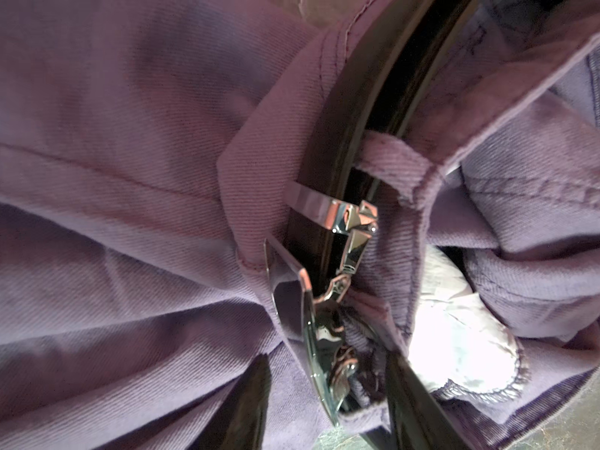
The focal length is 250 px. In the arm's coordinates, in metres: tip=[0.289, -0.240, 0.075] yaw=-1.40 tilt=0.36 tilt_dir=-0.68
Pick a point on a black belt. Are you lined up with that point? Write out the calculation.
Black belt: pixel (389, 69)
Going straight down, the gripper lands at: (328, 365)
Offset right in the picture ~ 0.016 m
Offset up in the picture ~ 0.094 m
Picture right, in the arm's axes = (cos(yaw), sin(yaw)) = (cos(-1.40), sin(-1.40)) = (0.170, -0.985)
Picture up, in the arm's axes = (-sin(yaw), cos(yaw)) = (0.985, 0.170)
Move = offset right * picture right + offset up * picture up = 0.016 * (0.170, -0.985) + 0.094 * (0.985, 0.170) = (0.095, 0.000) m
Goal = tip + move = (0.289, -0.240) + (0.095, 0.000) = (0.384, -0.240) m
Length of the move = sqrt(0.095**2 + 0.000**2) = 0.095 m
Lined up (within 0.02 m)? 0.095 >= 0.02, so no
